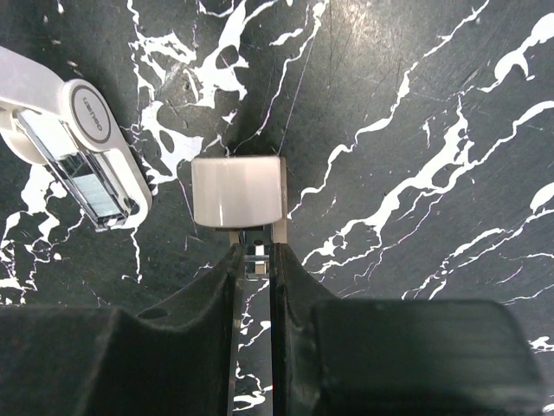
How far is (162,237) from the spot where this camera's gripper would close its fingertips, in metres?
0.055

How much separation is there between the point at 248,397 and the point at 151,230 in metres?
0.166

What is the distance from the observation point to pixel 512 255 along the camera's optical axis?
0.595 ft

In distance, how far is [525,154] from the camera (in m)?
0.148

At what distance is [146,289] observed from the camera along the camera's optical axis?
19.2 centimetres

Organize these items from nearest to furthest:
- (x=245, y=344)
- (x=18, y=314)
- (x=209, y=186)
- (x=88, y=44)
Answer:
(x=18, y=314), (x=209, y=186), (x=88, y=44), (x=245, y=344)

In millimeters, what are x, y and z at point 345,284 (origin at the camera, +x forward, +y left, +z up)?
(192, -38, -41)

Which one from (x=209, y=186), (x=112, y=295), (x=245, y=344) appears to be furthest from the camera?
(x=245, y=344)

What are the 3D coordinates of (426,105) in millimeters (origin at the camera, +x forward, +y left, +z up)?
(136, -60, 42)

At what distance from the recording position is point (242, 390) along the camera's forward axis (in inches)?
10.02

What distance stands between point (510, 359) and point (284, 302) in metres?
0.055

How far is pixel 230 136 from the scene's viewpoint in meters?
0.142

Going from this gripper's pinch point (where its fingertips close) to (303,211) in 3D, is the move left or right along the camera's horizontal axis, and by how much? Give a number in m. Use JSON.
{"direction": "right", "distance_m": 0.020}

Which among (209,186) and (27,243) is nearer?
(209,186)

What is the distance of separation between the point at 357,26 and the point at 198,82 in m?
0.062

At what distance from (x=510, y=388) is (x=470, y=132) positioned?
0.137 meters

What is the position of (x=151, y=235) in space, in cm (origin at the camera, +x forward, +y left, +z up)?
(17.1, 6.3, -1.2)

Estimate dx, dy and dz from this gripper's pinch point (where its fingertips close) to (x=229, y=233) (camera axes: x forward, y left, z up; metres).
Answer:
(0.019, 0.016, 0.006)

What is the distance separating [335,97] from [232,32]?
45mm

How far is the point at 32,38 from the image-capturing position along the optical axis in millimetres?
121

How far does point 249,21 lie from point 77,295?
175mm

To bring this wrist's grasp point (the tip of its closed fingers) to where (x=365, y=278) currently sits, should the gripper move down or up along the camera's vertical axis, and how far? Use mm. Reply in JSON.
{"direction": "down", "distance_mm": 21}

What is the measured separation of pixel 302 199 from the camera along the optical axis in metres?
0.160

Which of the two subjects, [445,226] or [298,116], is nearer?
[298,116]

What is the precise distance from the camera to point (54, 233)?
6.68 inches

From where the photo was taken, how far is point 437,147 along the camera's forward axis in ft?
0.479

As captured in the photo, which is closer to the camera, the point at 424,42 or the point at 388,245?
the point at 424,42
